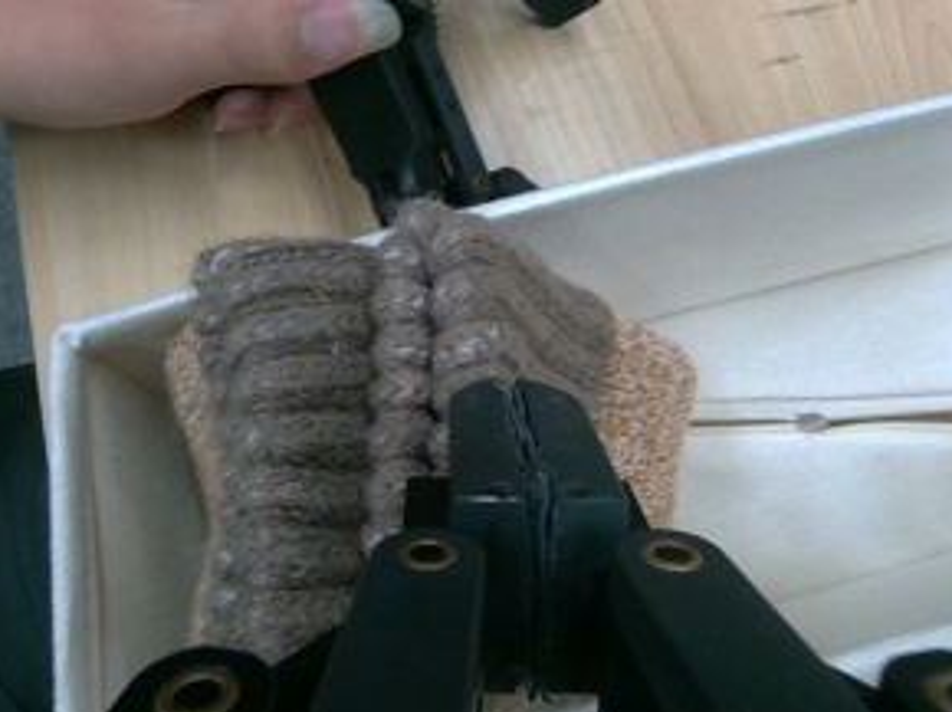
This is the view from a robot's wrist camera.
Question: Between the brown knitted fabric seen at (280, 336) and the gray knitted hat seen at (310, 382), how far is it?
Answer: My estimate is 1.1 centimeters.

